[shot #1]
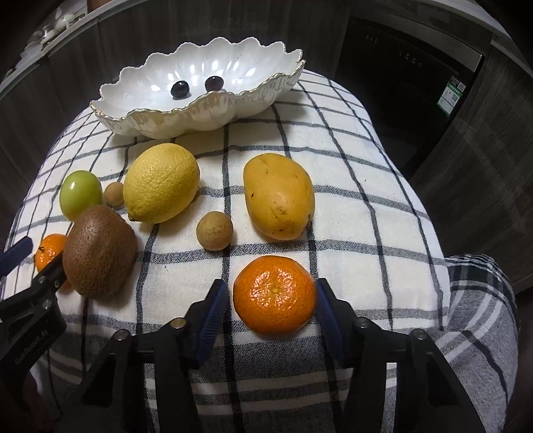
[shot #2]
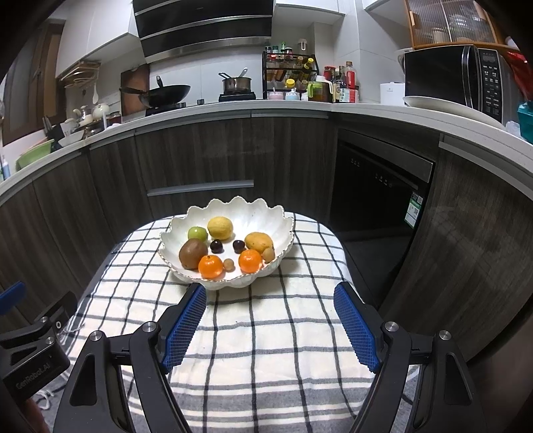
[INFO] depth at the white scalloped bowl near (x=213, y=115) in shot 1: 0.151 m
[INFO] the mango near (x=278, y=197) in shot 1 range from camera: 0.125 m
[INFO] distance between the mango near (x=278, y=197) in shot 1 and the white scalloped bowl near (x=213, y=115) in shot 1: 0.097 m
